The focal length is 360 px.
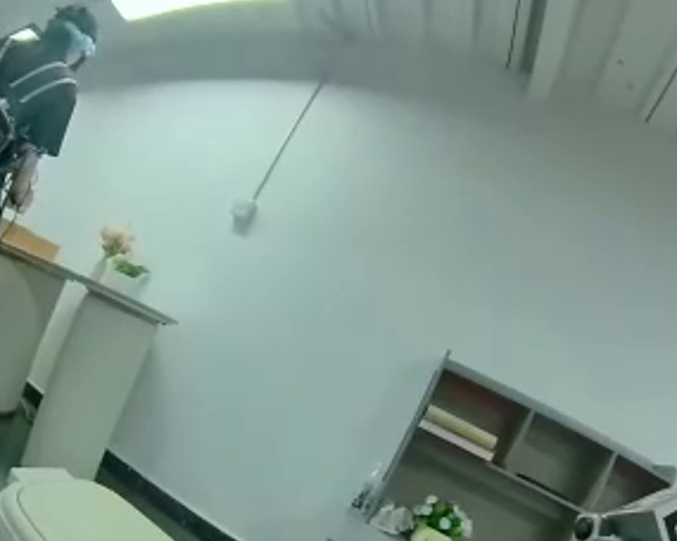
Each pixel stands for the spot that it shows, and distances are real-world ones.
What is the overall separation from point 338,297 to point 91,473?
1.207 metres

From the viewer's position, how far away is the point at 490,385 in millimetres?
1176

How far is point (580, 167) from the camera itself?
159.2 cm

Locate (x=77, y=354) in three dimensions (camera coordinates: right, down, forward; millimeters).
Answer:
(-885, 230, 1008)

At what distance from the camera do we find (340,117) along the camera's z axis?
6.135 ft

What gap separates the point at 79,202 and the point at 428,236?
2047 millimetres

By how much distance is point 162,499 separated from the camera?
3.855 feet

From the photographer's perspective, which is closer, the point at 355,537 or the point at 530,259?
the point at 355,537

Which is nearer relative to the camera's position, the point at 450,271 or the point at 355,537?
the point at 355,537

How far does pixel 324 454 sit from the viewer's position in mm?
1198

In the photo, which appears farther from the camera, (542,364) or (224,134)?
(224,134)

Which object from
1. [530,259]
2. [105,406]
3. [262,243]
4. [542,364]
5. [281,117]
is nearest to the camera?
[105,406]

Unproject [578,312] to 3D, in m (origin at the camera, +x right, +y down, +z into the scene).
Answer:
(0.934, 0.104, 1.313)

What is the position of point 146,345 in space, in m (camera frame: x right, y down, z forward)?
(-0.712, 0.243, 1.197)

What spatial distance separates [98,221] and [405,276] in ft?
5.687

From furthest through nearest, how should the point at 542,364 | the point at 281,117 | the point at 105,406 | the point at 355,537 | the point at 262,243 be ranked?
the point at 281,117
the point at 262,243
the point at 542,364
the point at 105,406
the point at 355,537

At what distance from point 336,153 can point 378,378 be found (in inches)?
42.24

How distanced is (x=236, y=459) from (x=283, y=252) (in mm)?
902

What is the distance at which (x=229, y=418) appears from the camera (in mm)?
1305

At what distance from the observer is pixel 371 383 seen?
1.293 m

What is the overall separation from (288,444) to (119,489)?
0.807 m

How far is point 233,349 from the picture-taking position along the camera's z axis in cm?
142.9

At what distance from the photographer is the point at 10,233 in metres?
1.284
